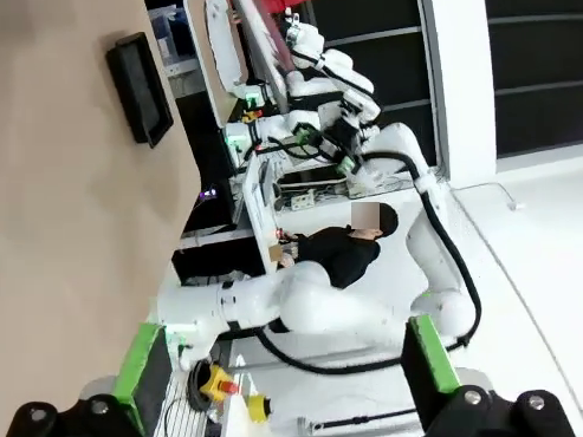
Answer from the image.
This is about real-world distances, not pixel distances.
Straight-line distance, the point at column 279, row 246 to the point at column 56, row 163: 1.92 m.
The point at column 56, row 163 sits 0.45 m from the camera.
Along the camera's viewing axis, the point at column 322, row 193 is 5.15 m out.
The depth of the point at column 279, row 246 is 2.34 m.
